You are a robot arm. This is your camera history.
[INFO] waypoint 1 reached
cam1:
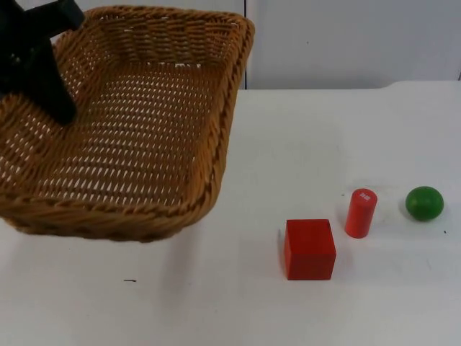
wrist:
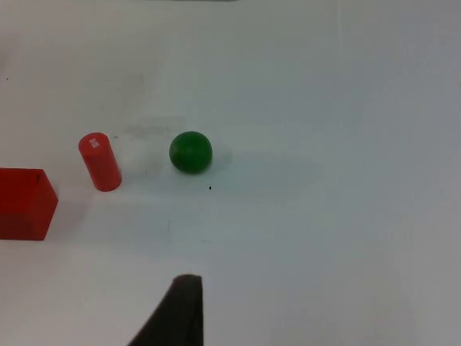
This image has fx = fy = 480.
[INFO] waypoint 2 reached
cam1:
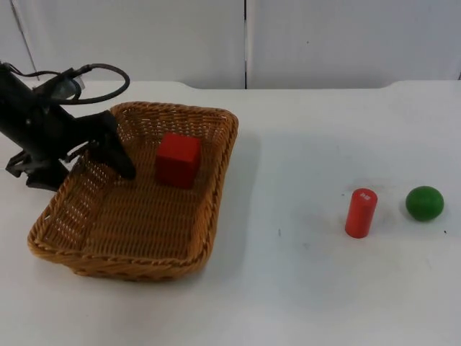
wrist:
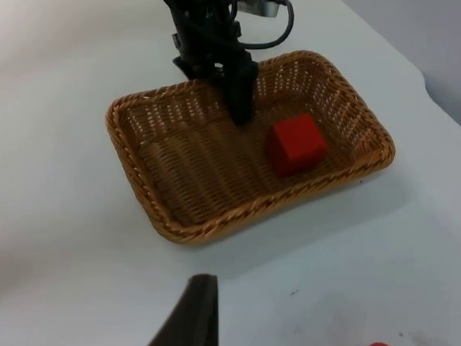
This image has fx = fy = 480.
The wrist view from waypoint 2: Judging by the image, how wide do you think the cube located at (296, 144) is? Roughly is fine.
The span of the cube located at (296, 144) from edge to edge is 70 millimeters.
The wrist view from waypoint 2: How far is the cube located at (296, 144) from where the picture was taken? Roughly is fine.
Relative to the camera, the cube located at (296, 144) sits at a depth of 538 millimeters.
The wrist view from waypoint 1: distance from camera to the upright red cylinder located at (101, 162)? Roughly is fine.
The distance from the camera to the upright red cylinder located at (101, 162) is 461 millimeters.
